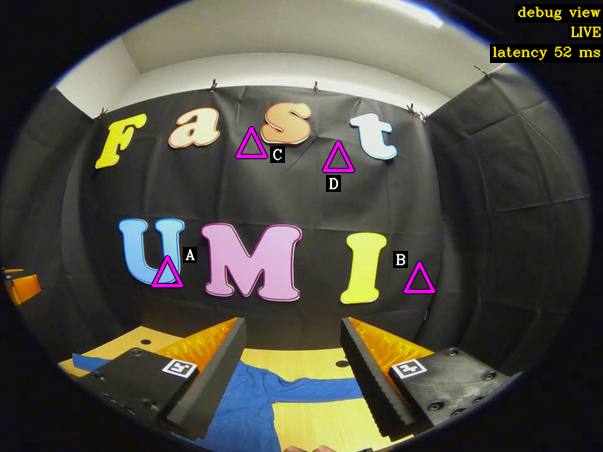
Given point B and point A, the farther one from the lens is point B.
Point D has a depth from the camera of 72 cm.
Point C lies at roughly 67 cm from the camera.
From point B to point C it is 93 cm.
